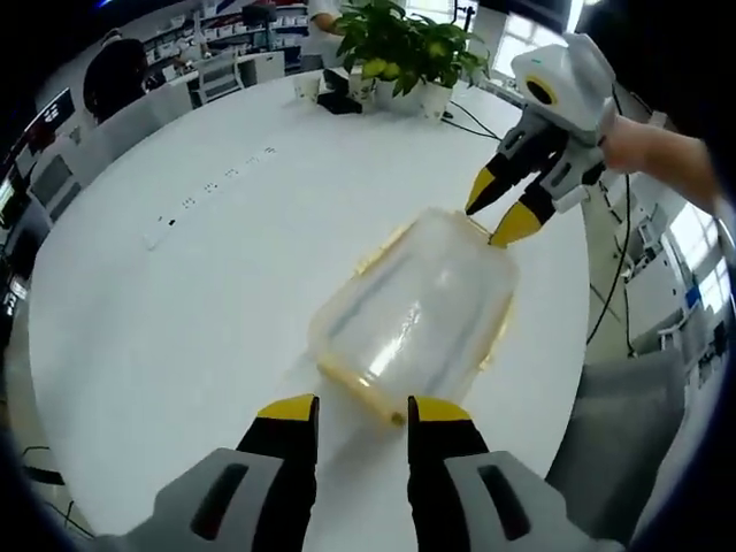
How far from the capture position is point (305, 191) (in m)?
0.307

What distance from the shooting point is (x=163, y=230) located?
0.829 feet

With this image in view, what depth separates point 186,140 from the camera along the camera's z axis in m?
0.387

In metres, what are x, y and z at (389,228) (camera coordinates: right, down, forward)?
(0.030, -0.069, 0.288)

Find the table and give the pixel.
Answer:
(207, 265)

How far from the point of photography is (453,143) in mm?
449

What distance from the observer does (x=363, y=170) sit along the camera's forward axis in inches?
13.53

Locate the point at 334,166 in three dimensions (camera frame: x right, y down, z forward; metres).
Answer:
(-0.047, -0.184, 0.344)

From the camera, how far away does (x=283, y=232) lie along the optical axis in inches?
10.52

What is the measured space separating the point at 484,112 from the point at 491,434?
103.7 centimetres

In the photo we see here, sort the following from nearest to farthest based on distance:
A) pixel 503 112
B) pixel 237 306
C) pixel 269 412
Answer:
pixel 269 412 < pixel 237 306 < pixel 503 112

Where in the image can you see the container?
[414,311]

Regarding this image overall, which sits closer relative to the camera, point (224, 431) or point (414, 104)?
point (224, 431)

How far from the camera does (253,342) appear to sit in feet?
0.664

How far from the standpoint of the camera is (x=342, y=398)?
18.9 cm

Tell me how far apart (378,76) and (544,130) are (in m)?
0.434

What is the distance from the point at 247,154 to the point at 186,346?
33.3 centimetres

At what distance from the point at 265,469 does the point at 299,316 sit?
17.4cm

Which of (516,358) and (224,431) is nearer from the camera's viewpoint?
(224,431)
